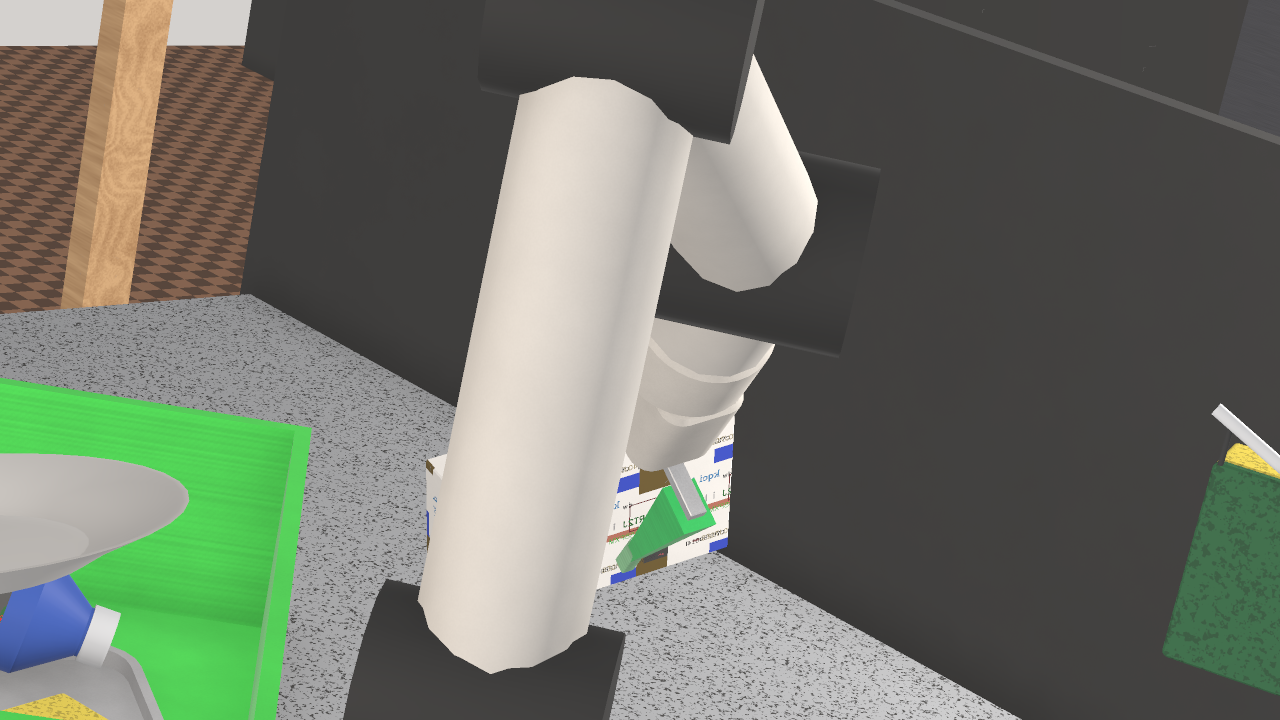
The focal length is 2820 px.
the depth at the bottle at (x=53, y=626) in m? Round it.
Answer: 1.4 meters.
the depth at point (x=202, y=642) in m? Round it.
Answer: 1.5 meters.
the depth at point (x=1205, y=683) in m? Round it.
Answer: 1.6 meters.
